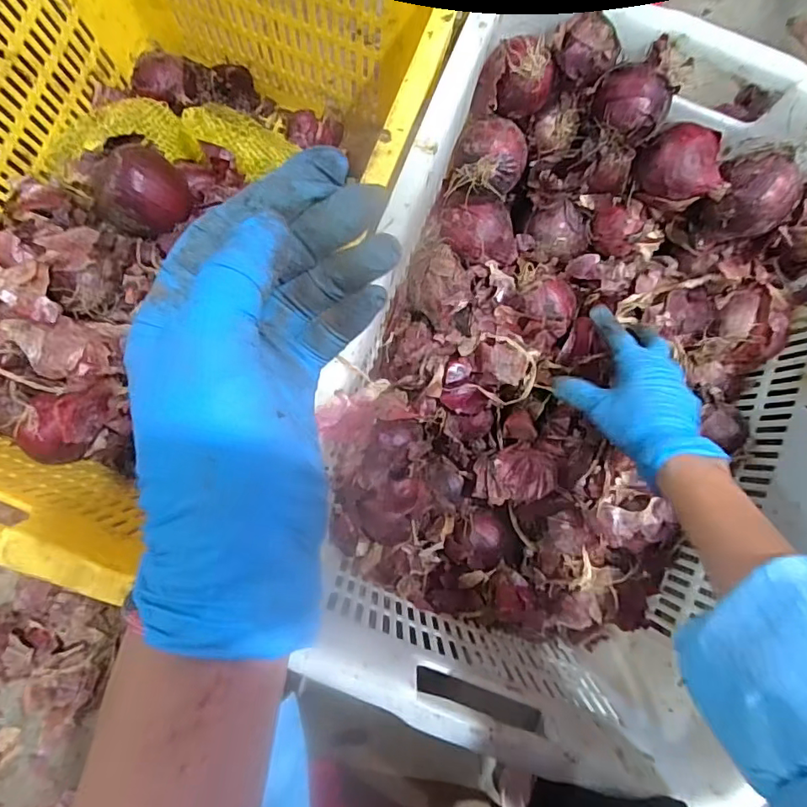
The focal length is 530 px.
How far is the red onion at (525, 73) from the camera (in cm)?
46.4
